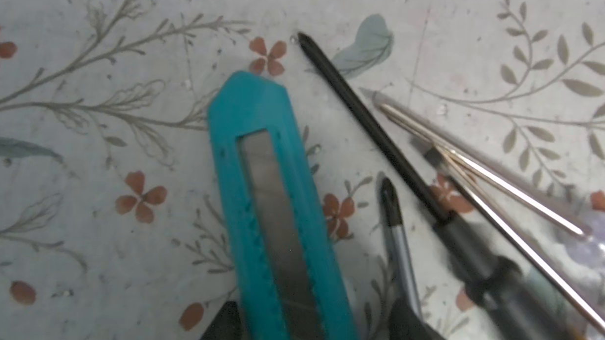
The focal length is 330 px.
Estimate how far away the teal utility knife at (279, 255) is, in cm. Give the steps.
Actual size ≈ 2.6 cm
Edges: (235, 266), (330, 243)
Apparent size = √((330 − 235)² + (266 − 243)²) = 98 px
Depth = focal length × actual size ÷ apparent size = 330 × 2.6 ÷ 98 = 8.8 cm
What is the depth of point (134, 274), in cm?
9.8
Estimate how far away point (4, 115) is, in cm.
9.9
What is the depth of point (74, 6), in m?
0.101
